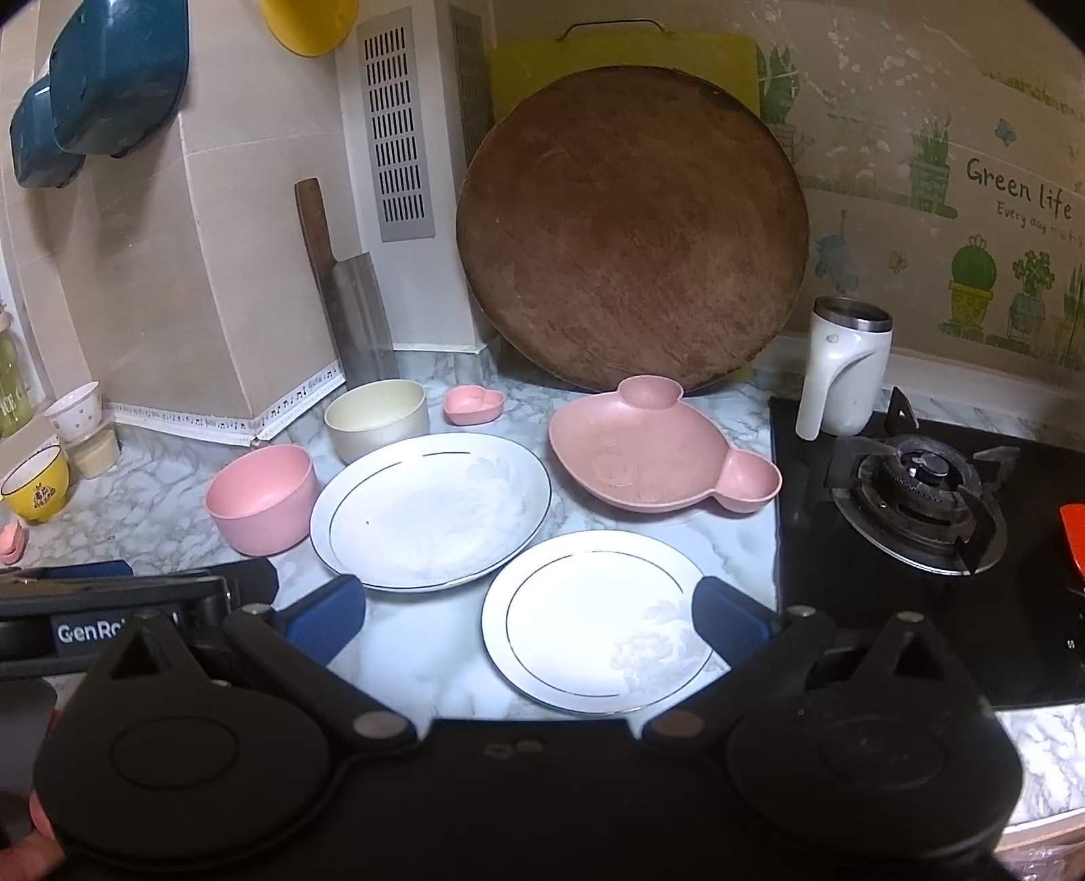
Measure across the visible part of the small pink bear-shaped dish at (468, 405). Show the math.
True span ≈ 7.2 cm
Edges: (443, 405), (503, 405)
Span in the image = 503 - 443 = 60 px
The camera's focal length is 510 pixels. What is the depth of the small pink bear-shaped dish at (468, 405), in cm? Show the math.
Depth = focal length · true span / span in the image = 510 · 7.2 / 60 = 61.2 cm
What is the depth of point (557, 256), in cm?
52.3
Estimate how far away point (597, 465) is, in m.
0.49
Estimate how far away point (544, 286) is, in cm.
54.8
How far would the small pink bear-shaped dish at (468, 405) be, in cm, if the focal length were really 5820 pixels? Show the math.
Depth = focal length · true span / span in the image = 5820 · 7.2 / 60 = 698.4 cm
